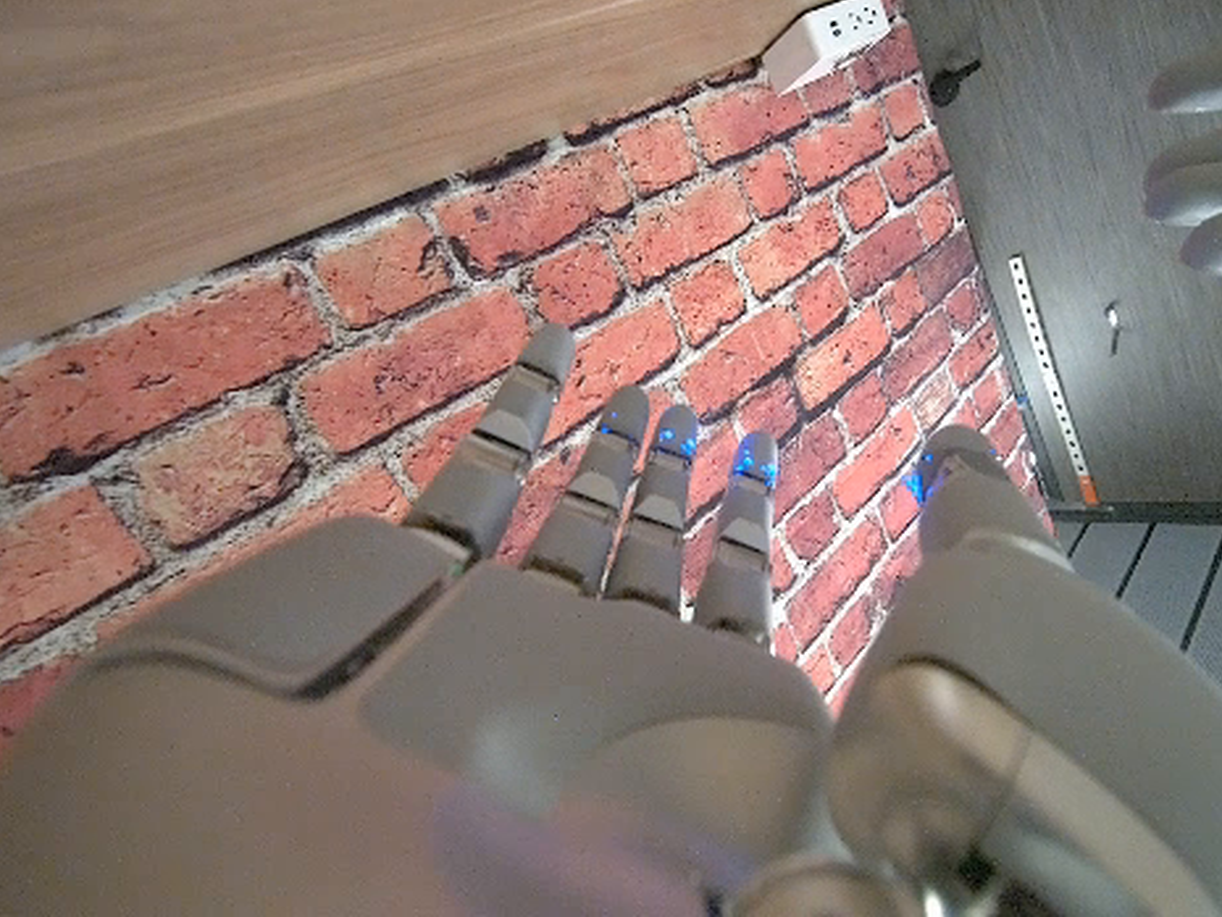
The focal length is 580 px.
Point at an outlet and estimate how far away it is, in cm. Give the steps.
Position in the image: (839, 27)
Edges: (764, 69), (884, 9)
Apparent size = √((884 - 764)² + (69 - 9)²) = 134 px
Real size ≈ 15.1 cm
Depth = focal length · real size / apparent size = 580 · 15.1 / 134 = 65.4 cm
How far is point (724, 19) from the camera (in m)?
0.494
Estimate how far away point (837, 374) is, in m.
0.715
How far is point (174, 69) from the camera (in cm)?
21.9
